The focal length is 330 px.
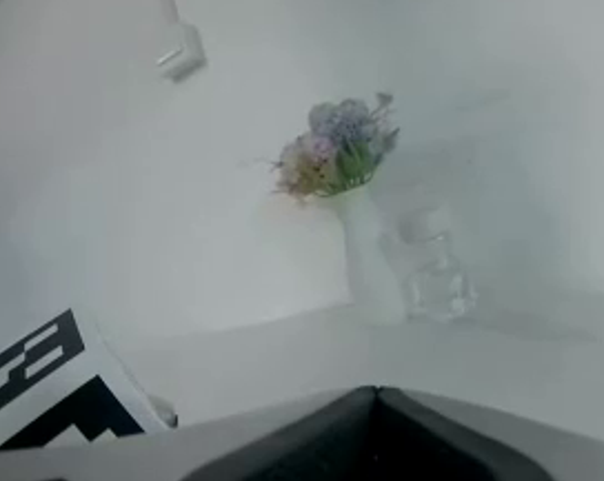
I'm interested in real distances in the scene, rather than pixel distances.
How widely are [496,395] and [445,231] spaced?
0.197 m

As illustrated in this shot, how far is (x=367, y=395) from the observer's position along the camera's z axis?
100mm

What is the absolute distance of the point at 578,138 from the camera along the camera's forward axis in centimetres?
40.6

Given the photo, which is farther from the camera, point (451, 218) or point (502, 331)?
point (451, 218)

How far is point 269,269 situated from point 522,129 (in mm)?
531

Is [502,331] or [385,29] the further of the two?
[385,29]

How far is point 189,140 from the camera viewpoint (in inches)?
26.85

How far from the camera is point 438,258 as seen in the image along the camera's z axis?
1.241 feet

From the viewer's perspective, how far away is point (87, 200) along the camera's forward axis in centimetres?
85.8

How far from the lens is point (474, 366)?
0.299 metres

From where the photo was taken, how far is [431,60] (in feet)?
1.545

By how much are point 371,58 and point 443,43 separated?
121mm

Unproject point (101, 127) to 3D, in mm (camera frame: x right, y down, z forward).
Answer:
(-505, -270, 780)

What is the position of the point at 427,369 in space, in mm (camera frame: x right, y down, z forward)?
(132, 143, 335)

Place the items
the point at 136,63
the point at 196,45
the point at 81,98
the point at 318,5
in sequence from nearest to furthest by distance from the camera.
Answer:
the point at 318,5 → the point at 196,45 → the point at 136,63 → the point at 81,98

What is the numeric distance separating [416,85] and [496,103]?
134mm

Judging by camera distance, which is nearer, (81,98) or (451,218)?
(451,218)

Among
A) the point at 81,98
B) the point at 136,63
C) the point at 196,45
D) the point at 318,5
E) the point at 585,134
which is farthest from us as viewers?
the point at 81,98

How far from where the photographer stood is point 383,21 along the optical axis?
48.3cm

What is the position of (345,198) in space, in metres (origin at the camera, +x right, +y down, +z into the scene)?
(0.058, -0.058, 0.451)

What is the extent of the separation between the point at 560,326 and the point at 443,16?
494 millimetres

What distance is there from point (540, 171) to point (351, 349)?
410 mm

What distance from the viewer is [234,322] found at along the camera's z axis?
75.2 cm
